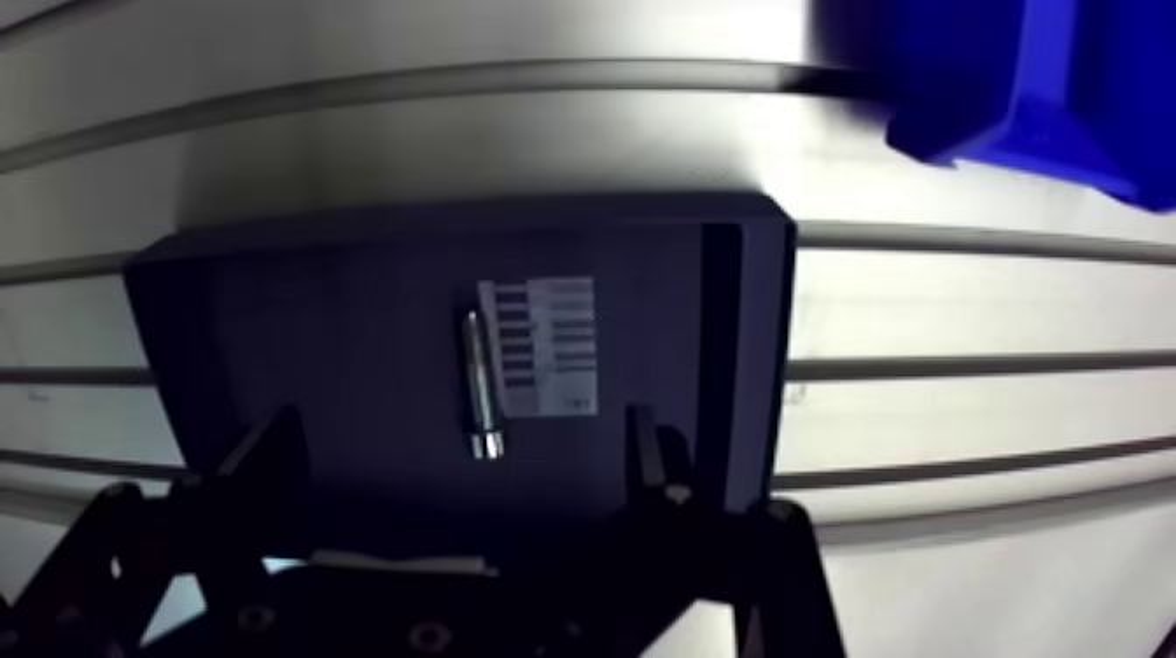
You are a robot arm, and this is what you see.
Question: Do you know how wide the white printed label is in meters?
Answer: Close to 0.034 m.

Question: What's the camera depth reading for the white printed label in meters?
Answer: Approximately 0.212 m.

